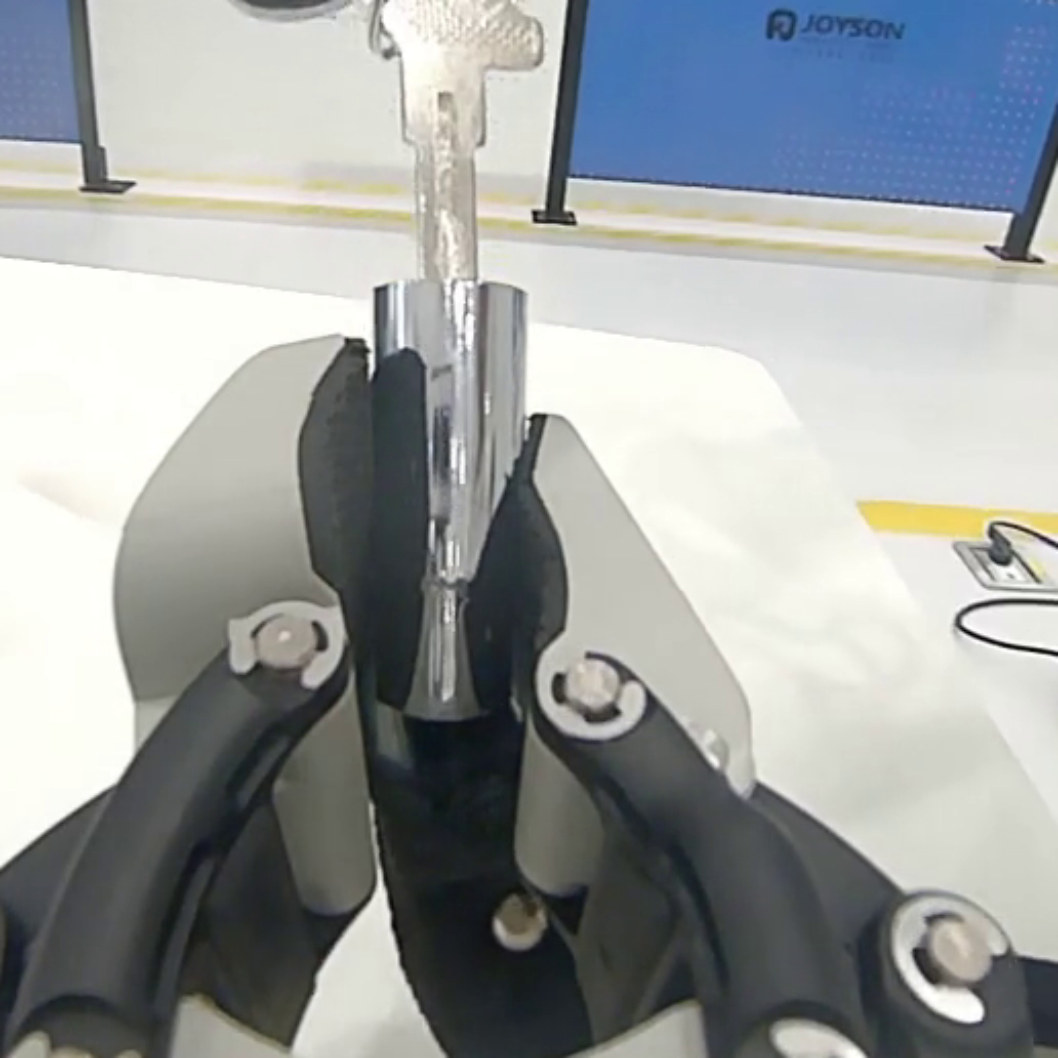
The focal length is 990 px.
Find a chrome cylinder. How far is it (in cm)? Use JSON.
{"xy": [458, 339], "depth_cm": 12.3}
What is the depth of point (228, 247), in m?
2.642
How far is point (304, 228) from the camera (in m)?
2.818
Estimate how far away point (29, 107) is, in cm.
296.5
